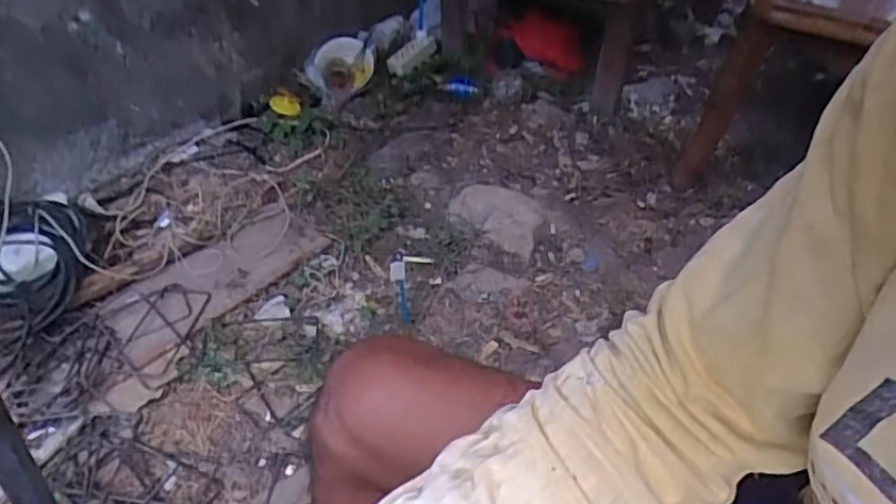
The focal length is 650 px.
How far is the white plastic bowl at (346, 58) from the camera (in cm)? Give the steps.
Endpoints: (313, 64), (374, 64)
Actual size ≈ 15.9 cm
Size in pixels = 374 - 313 = 61 px
Depth = focal length × actual size / size in pixels = 650 × 15.9 / 61 = 169.4 cm
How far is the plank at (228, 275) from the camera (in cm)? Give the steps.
Endpoints: (119, 337), (300, 218)
Actual size ≈ 39.9 cm
Size in pixels = √((300 - 119)² + (337 - 218)²) = 217 px
Depth = focal length × actual size / size in pixels = 650 × 39.9 / 217 = 119.5 cm
